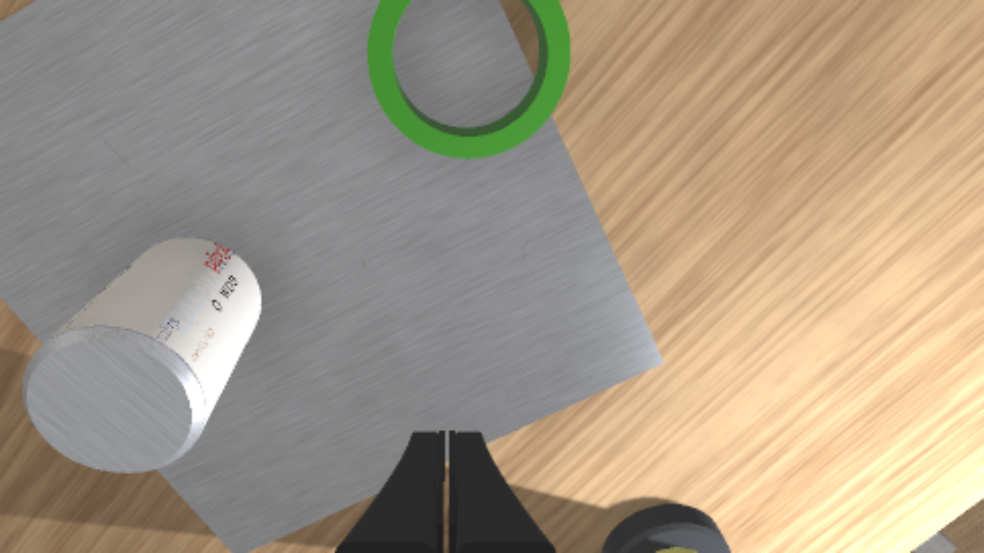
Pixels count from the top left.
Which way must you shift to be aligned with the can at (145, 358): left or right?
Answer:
left
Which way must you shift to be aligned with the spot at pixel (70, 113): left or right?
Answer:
left
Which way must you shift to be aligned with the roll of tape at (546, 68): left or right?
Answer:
right
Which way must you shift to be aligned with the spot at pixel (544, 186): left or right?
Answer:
right
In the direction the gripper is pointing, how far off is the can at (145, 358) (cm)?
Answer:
about 10.4 cm
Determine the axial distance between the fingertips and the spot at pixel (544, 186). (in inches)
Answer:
about 8.8 in
